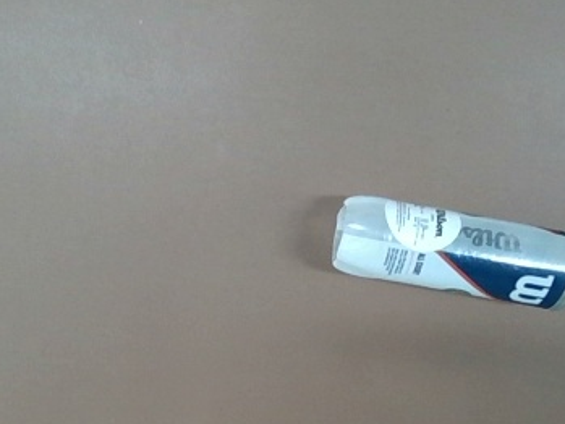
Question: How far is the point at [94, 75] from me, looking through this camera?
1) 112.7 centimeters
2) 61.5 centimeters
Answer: 2

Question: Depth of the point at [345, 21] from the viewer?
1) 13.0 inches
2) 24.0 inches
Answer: 2

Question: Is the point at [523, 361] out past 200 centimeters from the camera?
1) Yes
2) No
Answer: 2

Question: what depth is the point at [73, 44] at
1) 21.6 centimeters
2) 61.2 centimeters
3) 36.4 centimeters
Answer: 2

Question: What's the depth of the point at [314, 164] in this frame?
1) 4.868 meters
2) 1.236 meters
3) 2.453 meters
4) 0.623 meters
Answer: 4

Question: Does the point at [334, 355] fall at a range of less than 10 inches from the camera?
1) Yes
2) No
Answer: 2

